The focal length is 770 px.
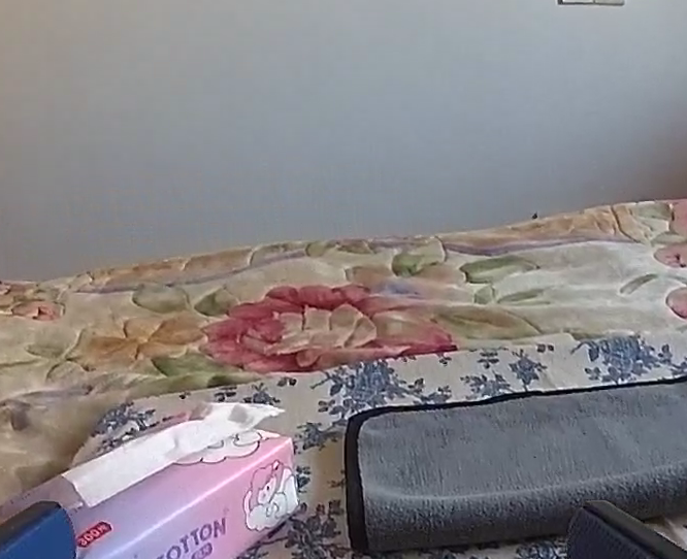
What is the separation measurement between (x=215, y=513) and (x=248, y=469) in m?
0.032

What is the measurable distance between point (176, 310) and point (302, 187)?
3.089 ft

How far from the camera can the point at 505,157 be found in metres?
1.833

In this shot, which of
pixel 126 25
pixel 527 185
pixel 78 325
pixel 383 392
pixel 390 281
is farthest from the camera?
pixel 527 185

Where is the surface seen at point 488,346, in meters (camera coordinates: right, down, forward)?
(0.148, 0.067, 0.775)

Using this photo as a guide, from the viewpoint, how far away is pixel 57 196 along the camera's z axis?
1803 millimetres

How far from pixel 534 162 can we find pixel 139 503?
5.359ft

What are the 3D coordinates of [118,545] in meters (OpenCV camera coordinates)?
(-0.107, 0.125, 0.339)

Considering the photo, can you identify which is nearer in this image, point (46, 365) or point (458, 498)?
point (458, 498)

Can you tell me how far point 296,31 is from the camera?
1729mm

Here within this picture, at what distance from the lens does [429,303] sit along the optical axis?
0.894 metres

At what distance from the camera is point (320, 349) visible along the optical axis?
30.82 inches

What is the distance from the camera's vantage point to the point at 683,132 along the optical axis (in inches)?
71.88

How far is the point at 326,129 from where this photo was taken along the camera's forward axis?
5.897 feet

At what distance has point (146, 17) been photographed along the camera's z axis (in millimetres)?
1698

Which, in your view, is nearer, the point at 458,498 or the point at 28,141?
the point at 458,498

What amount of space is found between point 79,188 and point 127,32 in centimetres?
39.7

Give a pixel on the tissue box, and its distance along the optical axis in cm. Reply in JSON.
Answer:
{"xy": [181, 520], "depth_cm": 37.0}
